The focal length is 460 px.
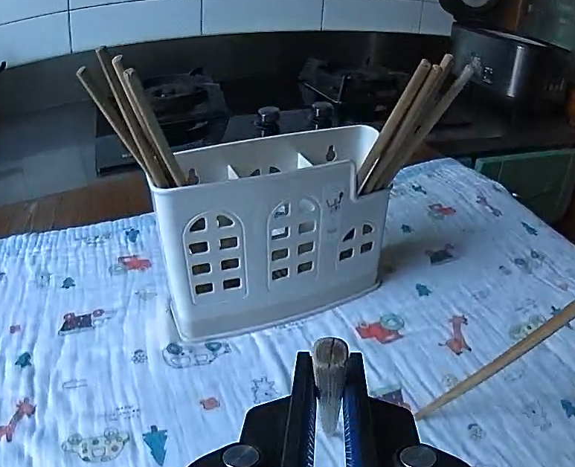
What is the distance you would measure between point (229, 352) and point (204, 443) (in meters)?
0.089

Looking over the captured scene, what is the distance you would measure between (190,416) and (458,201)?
0.446 meters

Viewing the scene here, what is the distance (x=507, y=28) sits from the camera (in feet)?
3.856

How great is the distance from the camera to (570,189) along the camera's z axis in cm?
102.9

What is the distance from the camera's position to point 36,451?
0.885 feet

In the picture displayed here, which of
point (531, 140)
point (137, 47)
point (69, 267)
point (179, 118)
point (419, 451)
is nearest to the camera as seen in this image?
point (419, 451)

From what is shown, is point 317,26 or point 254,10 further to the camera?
point 317,26

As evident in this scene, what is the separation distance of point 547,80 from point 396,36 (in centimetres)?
46.8

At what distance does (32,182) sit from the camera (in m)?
0.652

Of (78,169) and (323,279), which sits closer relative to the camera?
(323,279)

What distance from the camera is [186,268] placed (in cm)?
33.6

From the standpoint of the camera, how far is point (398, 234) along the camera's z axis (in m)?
0.512

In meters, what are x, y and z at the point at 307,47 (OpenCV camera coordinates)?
(0.046, -0.499, 1.160)

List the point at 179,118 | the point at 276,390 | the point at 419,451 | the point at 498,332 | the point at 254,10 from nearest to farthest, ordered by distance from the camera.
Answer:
the point at 419,451, the point at 276,390, the point at 498,332, the point at 179,118, the point at 254,10

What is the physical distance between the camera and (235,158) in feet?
1.205

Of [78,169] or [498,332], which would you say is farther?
[78,169]

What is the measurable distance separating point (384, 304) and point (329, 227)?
0.102 m

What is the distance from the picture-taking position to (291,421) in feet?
0.295

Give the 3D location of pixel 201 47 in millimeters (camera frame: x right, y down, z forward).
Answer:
(-219, -460, 1066)

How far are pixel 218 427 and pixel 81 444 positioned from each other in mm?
103

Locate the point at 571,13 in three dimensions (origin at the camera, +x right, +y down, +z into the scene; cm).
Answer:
(78.8, -64.1, 101.2)

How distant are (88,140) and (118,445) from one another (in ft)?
2.133

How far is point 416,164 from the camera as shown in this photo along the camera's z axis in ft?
2.213
